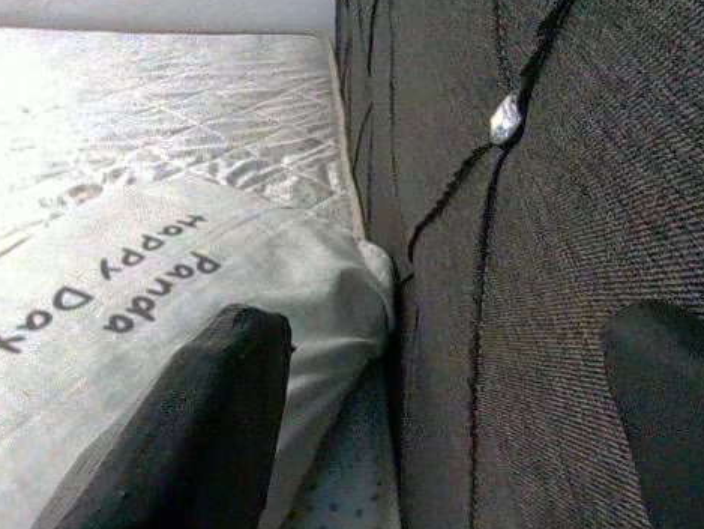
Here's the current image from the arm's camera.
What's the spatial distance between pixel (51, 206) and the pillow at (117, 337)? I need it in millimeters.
Approximately 473 millimeters.

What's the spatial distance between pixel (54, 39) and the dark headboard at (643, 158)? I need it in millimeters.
Approximately 1254 millimeters.

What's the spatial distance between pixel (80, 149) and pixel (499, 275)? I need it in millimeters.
Approximately 792 millimeters.

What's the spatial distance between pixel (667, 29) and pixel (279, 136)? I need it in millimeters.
Approximately 823 millimeters.

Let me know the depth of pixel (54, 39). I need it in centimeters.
Somewhere near 115.6 centimeters.

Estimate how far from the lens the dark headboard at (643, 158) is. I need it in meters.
0.112 meters, roughly.

